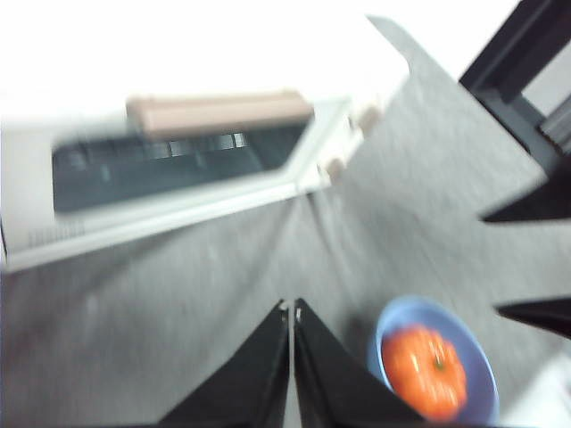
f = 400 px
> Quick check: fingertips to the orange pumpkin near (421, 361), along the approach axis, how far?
216 millimetres.
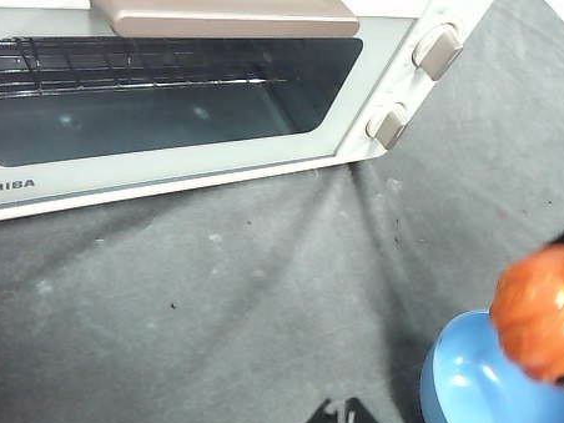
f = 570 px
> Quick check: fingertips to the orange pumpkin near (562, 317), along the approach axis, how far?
166 millimetres.
